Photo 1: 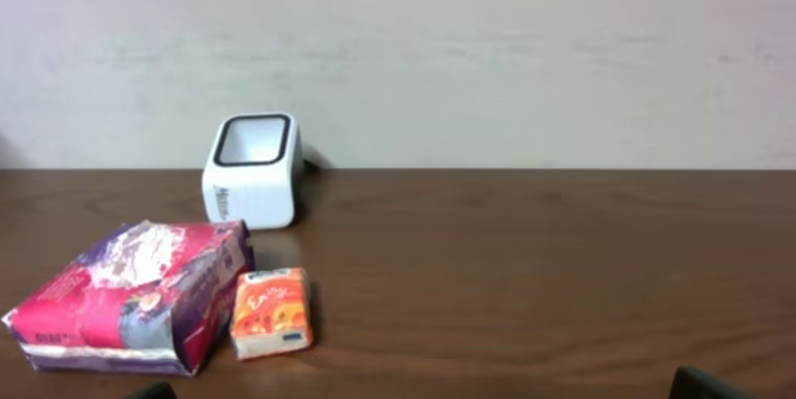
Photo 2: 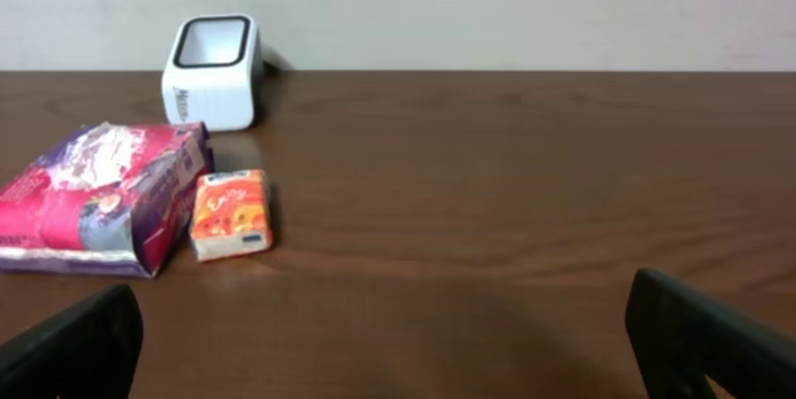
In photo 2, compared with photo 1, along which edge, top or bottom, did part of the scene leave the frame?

top

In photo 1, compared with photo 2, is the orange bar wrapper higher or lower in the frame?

lower

